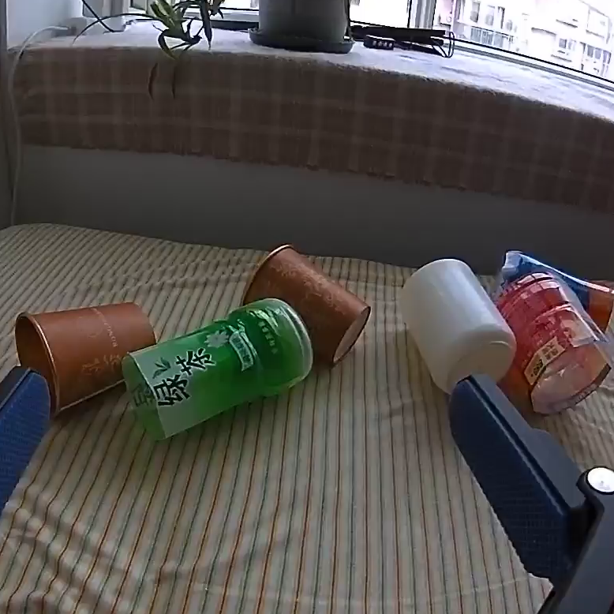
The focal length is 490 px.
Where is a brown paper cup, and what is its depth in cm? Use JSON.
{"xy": [78, 349], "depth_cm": 28.5}
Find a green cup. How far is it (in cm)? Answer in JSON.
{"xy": [253, 352], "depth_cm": 29.9}
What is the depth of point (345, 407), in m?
0.331
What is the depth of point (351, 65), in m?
0.523
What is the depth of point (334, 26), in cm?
60.6
